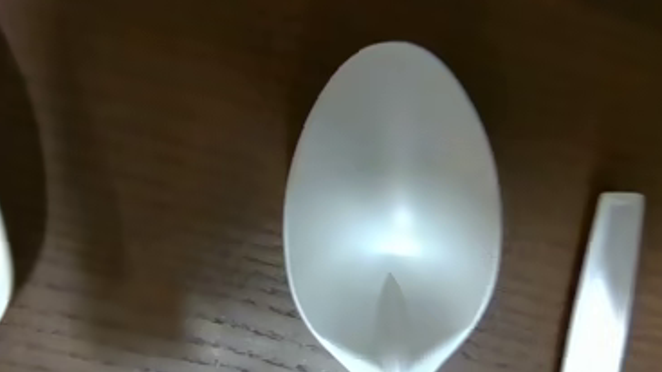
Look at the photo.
Q: In this picture, how far from the camera is the spot at (x=33, y=286) in millimeters?
A: 115 millimeters
Q: In this image, is the spot at (x=201, y=221) over 80 millimeters away from the camera?
A: yes
Q: what is distance of the spot at (x=4, y=273) to the camera
Measure in millimeters.
A: 106 millimeters
Q: How far does the camera sit from the spot at (x=612, y=212) in millimeters?
A: 111 millimeters
Q: Check: the spot at (x=27, y=134) nearer than 200 millimeters to camera?
A: yes
Q: For this image, determine the depth of the spot at (x=240, y=168). Measure in millimeters.
A: 109 millimeters
